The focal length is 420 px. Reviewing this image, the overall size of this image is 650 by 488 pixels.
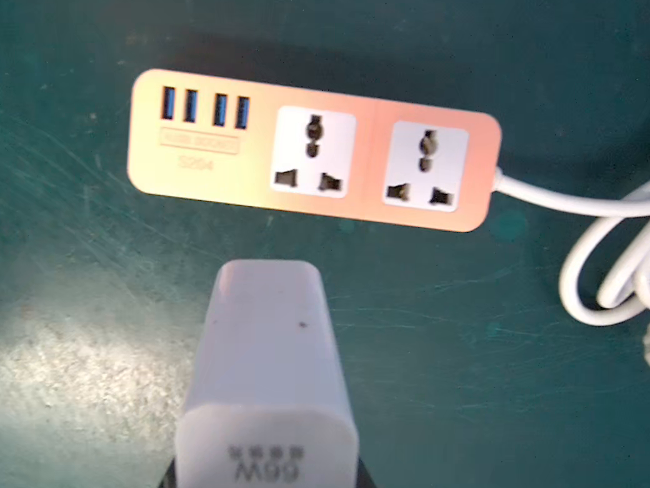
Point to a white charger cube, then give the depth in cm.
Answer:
(269, 391), 6.2 cm

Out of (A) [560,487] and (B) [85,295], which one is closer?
(B) [85,295]

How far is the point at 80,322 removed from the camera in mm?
204

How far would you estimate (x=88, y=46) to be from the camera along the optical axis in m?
0.184

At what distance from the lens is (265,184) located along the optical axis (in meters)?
0.182

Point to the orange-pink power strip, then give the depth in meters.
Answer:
[310, 151], 0.184 meters

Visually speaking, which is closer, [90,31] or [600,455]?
[90,31]

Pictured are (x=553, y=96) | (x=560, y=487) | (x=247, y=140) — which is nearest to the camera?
(x=247, y=140)

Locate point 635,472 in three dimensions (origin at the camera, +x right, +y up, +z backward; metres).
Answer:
(0.179, -0.126, -0.286)

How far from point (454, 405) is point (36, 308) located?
23.4 cm

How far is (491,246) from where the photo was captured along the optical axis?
0.242 metres

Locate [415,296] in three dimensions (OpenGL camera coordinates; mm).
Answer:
(46, -26, -239)

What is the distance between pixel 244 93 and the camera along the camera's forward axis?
0.568 ft

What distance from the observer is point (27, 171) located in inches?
7.34

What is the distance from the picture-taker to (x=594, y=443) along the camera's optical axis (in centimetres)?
27.7

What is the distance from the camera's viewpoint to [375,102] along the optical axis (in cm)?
18.4

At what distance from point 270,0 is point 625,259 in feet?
0.679

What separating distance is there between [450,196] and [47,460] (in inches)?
9.70

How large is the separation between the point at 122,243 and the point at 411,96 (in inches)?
6.38
